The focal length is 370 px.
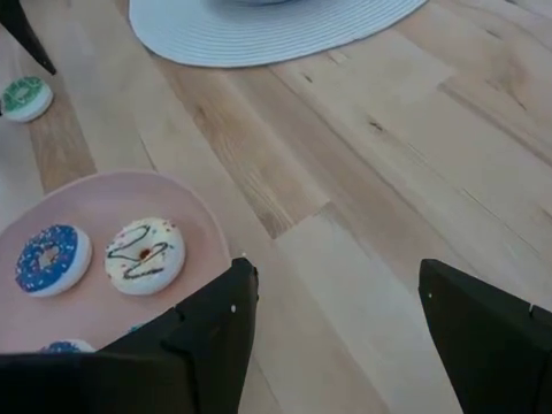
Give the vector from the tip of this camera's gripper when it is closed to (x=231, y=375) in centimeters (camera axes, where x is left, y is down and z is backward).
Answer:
(2.8, 1.8, 2.6)

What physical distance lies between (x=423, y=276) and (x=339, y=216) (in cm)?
12.7

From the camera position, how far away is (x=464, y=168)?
0.718 ft

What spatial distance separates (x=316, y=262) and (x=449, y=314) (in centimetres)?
13.2

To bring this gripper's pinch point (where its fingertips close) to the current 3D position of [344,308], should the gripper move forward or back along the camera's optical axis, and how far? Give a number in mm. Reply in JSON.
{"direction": "forward", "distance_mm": 91}

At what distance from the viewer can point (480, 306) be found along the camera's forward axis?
0.073 m

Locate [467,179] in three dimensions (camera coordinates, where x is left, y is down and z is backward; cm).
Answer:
(-11.4, -1.6, -21.5)

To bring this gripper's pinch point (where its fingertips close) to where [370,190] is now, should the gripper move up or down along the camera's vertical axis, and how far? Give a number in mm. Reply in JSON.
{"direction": "up", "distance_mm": 30}

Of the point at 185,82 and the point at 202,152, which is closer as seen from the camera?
the point at 202,152

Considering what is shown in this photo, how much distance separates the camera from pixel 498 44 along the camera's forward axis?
0.854 ft

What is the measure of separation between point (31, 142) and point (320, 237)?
0.297 metres

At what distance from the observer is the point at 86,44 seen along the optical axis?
0.427 m

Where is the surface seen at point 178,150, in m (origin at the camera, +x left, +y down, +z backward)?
(0.075, -0.044, -0.299)

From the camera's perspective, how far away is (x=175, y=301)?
0.735 feet

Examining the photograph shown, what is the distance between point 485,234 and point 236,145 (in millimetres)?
179

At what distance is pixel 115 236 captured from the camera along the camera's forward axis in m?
0.264

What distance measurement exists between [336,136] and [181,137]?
0.127 m

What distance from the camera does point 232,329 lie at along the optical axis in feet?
0.268

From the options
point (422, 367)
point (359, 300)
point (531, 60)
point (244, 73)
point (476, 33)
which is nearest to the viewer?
point (422, 367)

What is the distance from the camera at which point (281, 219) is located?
23.9 cm

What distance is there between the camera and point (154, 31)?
395 mm

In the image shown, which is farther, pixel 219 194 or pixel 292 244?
pixel 219 194

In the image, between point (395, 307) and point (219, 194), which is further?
point (219, 194)

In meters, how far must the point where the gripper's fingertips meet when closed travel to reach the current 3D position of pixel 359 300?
0.099

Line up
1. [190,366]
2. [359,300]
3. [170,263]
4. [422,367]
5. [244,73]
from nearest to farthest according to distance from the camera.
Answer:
[190,366] < [422,367] < [359,300] < [170,263] < [244,73]

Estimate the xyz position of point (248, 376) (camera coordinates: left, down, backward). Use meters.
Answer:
(0.014, 0.089, -0.196)

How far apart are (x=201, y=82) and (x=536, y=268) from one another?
11.31 inches
